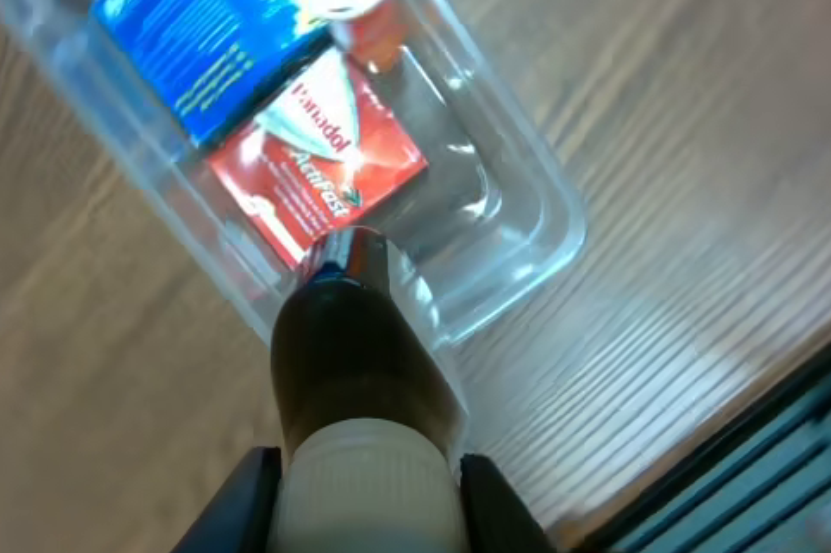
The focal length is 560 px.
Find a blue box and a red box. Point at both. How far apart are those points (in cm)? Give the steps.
Blue box: at (209, 28), depth ≈ 26.1 cm
Red box: at (323, 155), depth ≈ 27.3 cm
Offset in the image plane ≈ 7.8 cm
Depth offset = 27.3 - 26.1 = 1.2 cm
Distance = √(offset in the image plane² + depth offset²) = √(7.8² + 1.2²) = 7.9 cm
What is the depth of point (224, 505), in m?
0.072
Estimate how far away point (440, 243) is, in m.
0.313
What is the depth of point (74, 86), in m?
0.307
